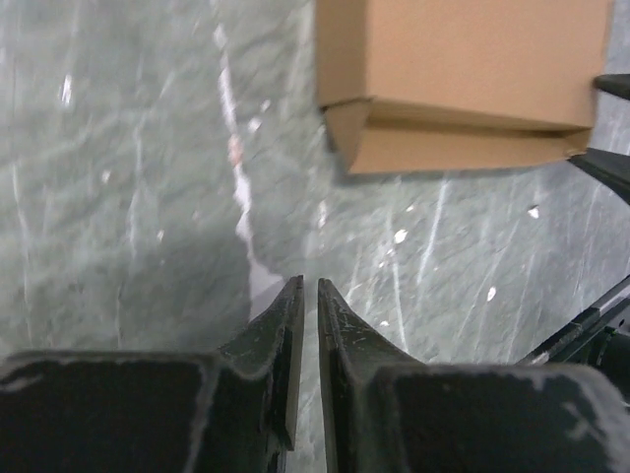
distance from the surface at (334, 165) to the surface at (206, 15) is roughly seven centimetres
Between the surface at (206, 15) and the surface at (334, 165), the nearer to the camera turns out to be the surface at (206, 15).
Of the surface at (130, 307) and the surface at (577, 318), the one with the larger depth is the surface at (577, 318).
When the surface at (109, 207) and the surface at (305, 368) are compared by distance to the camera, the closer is the surface at (109, 207).
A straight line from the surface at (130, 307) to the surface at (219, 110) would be seven centimetres long.
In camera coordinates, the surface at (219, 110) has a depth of thirteen centimetres.
